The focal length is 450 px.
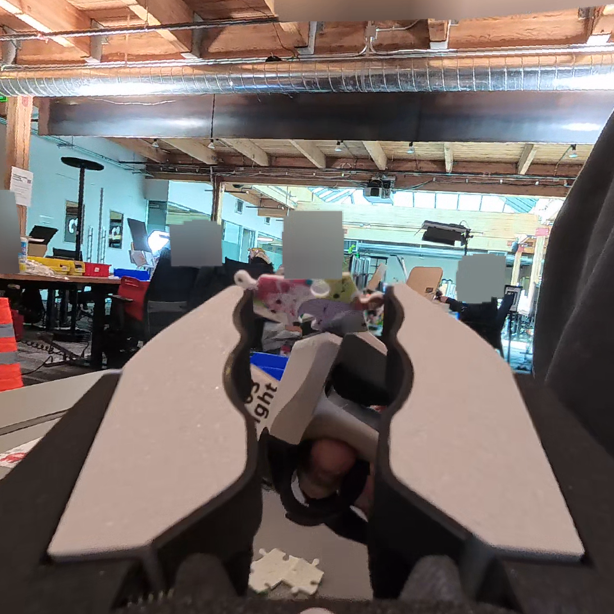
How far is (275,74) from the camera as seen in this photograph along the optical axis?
4193 mm

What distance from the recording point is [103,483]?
0.070 metres

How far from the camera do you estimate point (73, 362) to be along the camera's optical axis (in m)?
3.946

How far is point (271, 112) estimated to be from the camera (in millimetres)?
4859

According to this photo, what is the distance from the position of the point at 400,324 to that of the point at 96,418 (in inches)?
2.63

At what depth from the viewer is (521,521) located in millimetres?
62

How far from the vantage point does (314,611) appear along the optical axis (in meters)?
0.050

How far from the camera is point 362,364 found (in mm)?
191

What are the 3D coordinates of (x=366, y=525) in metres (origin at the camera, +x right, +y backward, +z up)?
(0.030, -0.218, -0.109)

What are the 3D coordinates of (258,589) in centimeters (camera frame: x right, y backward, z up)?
(-3.7, -34.1, -21.9)

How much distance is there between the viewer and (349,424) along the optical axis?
168mm

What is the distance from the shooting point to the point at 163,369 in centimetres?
9.4

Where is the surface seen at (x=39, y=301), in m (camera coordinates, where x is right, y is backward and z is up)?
(-2.942, -5.123, 0.032)
